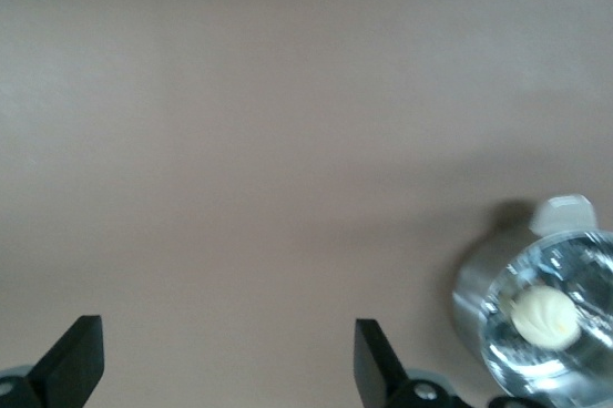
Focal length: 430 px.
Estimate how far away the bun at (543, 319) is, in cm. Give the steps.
True size ~ 7.9 cm
Edges: (525, 338), (567, 296)
Size in the image = sqrt((567 - 525)**2 + (338 - 296)**2) = 59 px
Distance from the camera = focal length * true size / size in the image = 430 * 7.9 / 59 = 57.6 cm
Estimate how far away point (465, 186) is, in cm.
57.4
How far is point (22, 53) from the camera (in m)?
0.54
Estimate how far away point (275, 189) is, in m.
0.57
